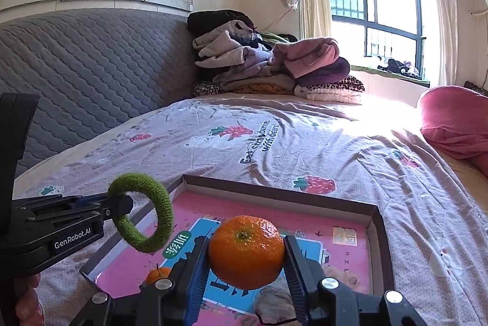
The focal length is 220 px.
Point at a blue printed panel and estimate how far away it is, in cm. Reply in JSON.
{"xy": [311, 248], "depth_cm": 24.4}
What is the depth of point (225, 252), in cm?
10.1
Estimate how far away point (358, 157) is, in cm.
44.1
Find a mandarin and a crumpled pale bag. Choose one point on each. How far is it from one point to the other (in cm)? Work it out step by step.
Mandarin: at (246, 252), depth ≈ 9.9 cm
Crumpled pale bag: at (278, 307), depth ≈ 15.7 cm
Gap in the image plane ≈ 7.3 cm
Depth gap = 15.7 - 9.9 = 5.8 cm
Straight-line distance = √(gap in the image plane² + depth gap²) = √(7.3² + 5.8²) = 9.3 cm
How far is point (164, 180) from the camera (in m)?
0.37
